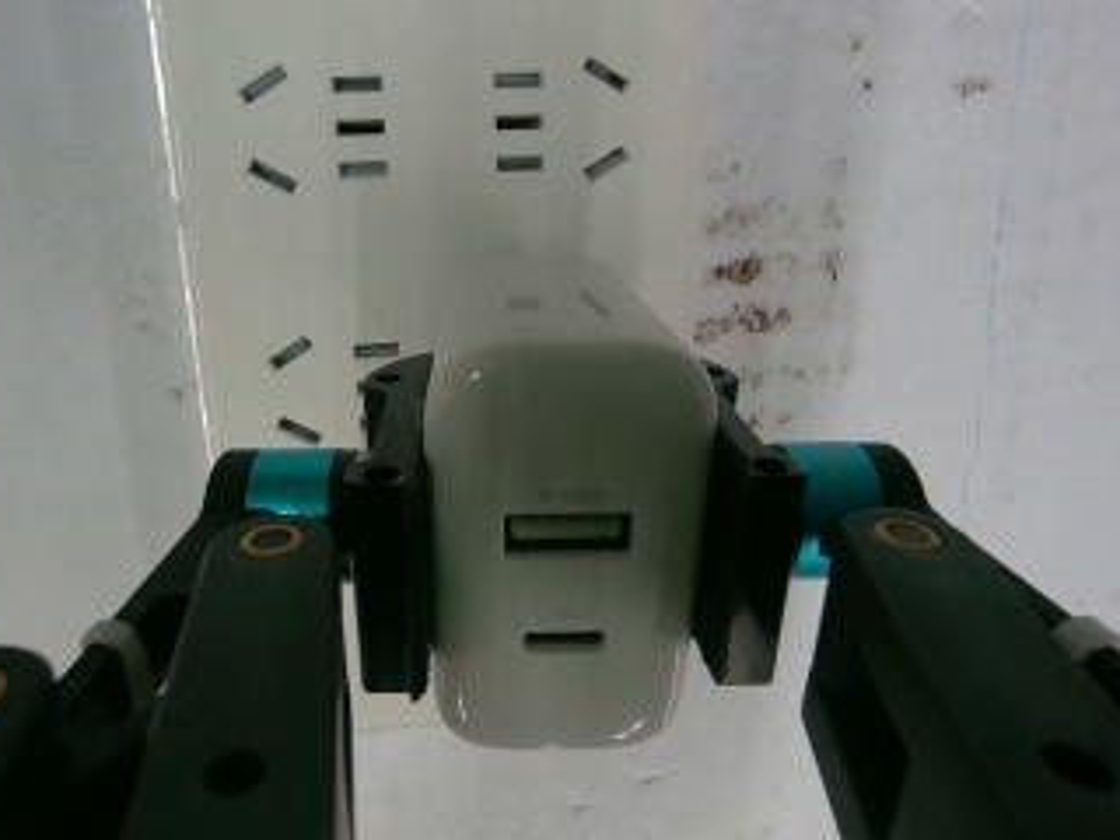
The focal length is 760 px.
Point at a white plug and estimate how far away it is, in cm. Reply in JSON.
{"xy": [568, 421], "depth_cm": 8.1}
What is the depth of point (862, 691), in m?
0.071
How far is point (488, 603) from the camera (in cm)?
8.9
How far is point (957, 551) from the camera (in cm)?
7.1
